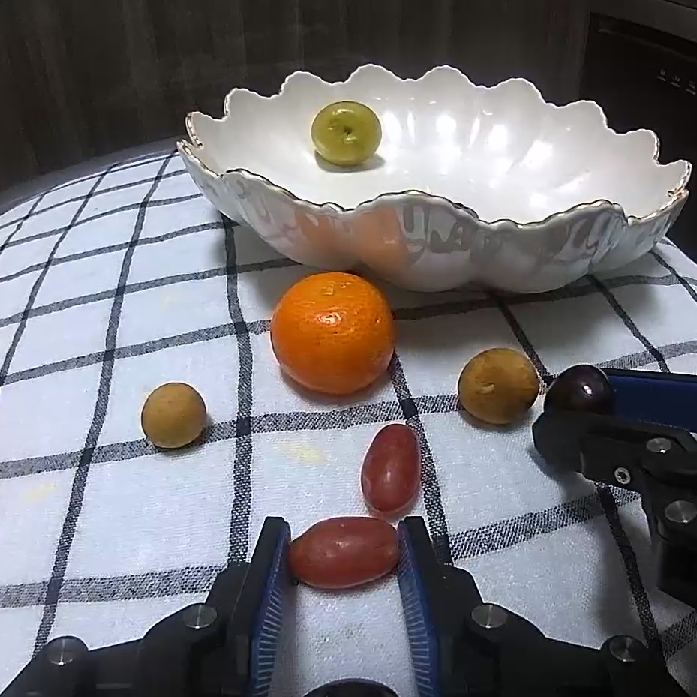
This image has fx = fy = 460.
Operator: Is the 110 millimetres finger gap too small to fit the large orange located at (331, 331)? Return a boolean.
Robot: False
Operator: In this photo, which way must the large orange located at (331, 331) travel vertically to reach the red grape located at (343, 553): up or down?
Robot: Down.
